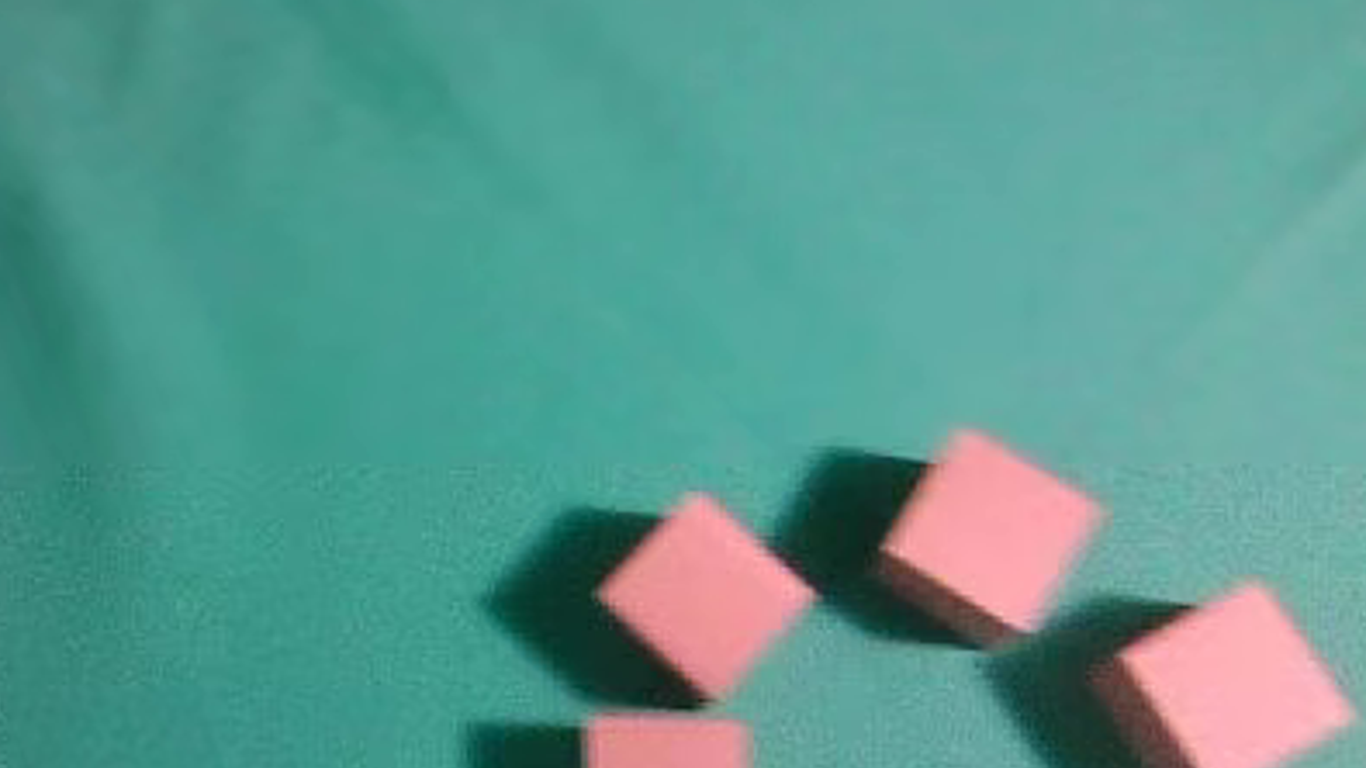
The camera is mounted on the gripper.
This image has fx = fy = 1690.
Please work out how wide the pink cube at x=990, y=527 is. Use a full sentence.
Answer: The width of the pink cube at x=990, y=527 is 0.032m.
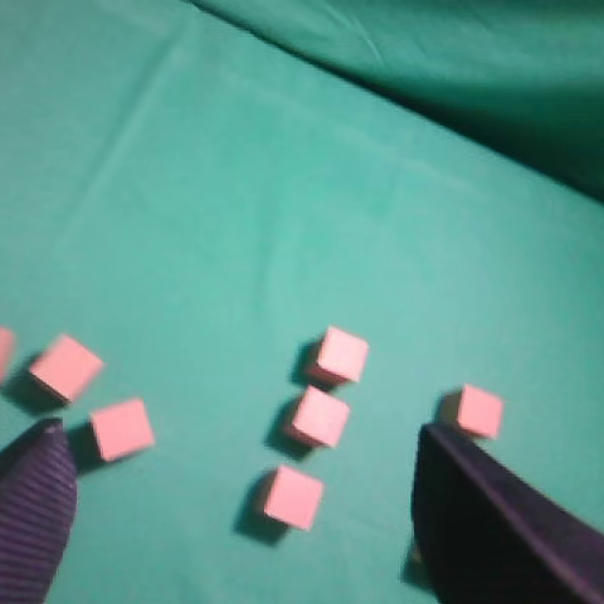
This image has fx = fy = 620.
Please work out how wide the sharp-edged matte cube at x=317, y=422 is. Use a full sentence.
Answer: The width of the sharp-edged matte cube at x=317, y=422 is 0.031m.
